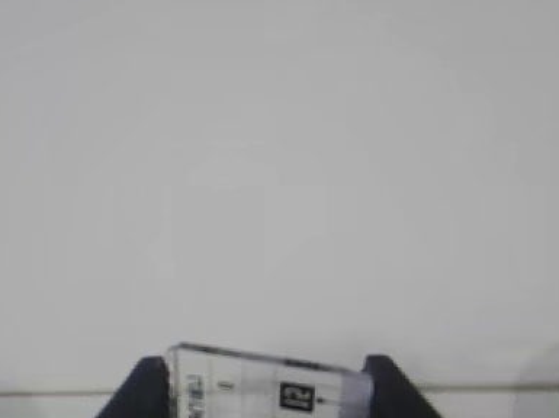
[INFO] the spot at x=58, y=235 depth from viewpoint: 611 millimeters
[INFO] more distant: the spot at x=479, y=357 or the spot at x=386, y=402: The spot at x=479, y=357
[INFO] camera depth of the spot at x=180, y=108: 696 millimeters
[INFO] camera range to the spot at x=308, y=134: 611 millimeters
[INFO] distance from camera to the spot at x=170, y=248: 560 millimeters
[INFO] the spot at x=109, y=201 range from camera: 625 millimeters
